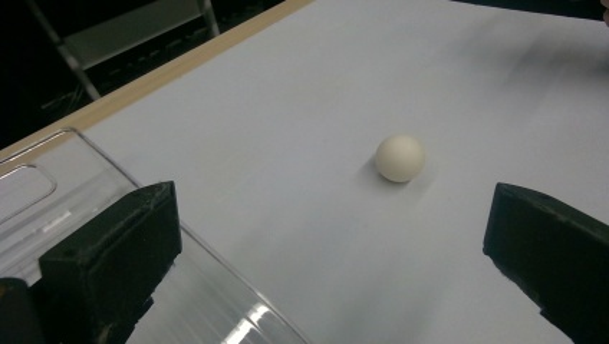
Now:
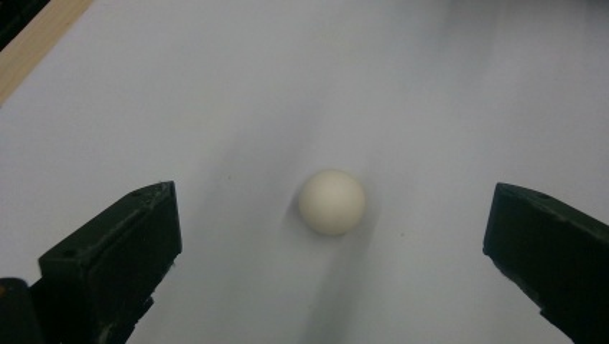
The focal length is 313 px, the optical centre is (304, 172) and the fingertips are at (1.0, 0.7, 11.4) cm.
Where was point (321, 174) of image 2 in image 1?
[394, 136]
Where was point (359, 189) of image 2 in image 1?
[420, 148]
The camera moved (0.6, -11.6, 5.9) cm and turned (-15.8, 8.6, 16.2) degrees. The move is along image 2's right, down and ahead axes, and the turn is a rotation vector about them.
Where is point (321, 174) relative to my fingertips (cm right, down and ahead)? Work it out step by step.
In image 1: (394, 136)
Lens distortion: small
With the camera's turn undone = (394, 136) rotated by (15.8, -8.6, -16.2) degrees = (324, 28)
Disparity in y = 28 - 174 = -146 px
Pixels from centre = 28 - 172 = -144 px
Depth = (focal length * move down - pixels from centre * move ahead) / disparity = (313 * (-11.6) - (-144) * 5.9) / (-146) = (-3630.8 - (-849.6)) / (-146) = -2781.2 / (-146) = 19.0 cm
Right of the camera = (x - centre x) * depth / focal length = (321 - 304) * 19.0 / 313 = 1.0 cm
Down from the camera = (y - centre y) * depth / focal length = (174 - 172) * 19.0 / 313 = 0.1 cm
From the fingertips = (right, down, depth) - fingertips = (1.0, 0.1, 19.0) - (1.0, 0.7, 11.4) = (0.0, -0.6, 7.6) cm
If I closed now, would that point be between the fingertips? no
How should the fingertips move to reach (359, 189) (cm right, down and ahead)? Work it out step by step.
In image 1: (420, 148)
Lens distortion: small
With the camera's turn undone = (420, 148) rotated by (15.8, -8.6, -16.2) degrees = (352, 34)
Disparity in y = 34 - 189 = -155 px
Pixels from centre = 34 - 172 = -138 px
Depth = (focal length * move down - pixels from centre * move ahead) / disparity = (313 * (-11.6) - (-138) * 5.9) / (-155) = (-3630.8 - (-814.2)) / (-155) = -2816.6 / (-155) = 18.2 cm
Right of the camera = (x - centre x) * depth / focal length = (359 - 304) * 18.2 / 313 = 3.2 cm
Down from the camera = (y - centre y) * depth / focal length = (189 - 172) * 18.2 / 313 = 1.0 cm
From the fingertips = (right, down, depth) - fingertips = (3.2, 1.0, 18.2) - (1.0, 0.7, 11.4) = (2.2, 0.3, 6.8) cm
If I closed now, would that point be between the fingertips? no
